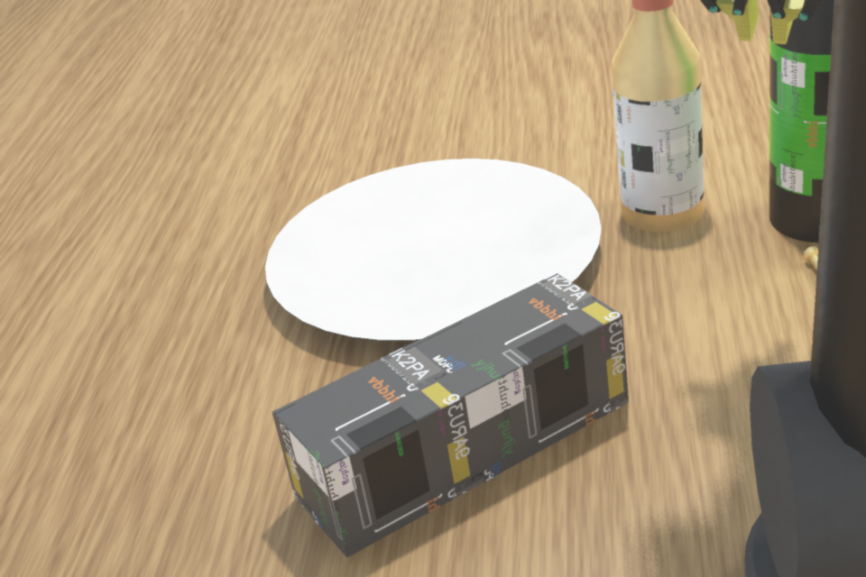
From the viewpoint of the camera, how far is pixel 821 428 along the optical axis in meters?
0.564

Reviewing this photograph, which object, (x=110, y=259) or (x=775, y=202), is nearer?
(x=775, y=202)

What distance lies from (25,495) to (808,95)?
1.942 ft

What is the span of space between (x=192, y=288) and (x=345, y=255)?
125mm

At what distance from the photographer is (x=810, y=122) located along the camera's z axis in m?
0.894

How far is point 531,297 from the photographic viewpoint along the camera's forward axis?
2.668 ft

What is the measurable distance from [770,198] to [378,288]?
304mm

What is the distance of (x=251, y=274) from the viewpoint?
1.022 metres

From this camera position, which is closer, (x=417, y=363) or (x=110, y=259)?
(x=417, y=363)

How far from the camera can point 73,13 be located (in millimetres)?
1611

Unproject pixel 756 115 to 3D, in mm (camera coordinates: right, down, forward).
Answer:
(285, -152, 1125)

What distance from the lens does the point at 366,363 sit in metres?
0.899

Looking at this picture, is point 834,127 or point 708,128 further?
point 708,128

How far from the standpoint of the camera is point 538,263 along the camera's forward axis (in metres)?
0.961

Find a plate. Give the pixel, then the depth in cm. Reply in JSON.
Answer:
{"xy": [428, 246], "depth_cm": 101.1}

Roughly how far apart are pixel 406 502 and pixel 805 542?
25.9cm

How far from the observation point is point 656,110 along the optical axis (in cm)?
93.1

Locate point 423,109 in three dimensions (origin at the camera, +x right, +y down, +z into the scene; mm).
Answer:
(-9, -173, 1232)
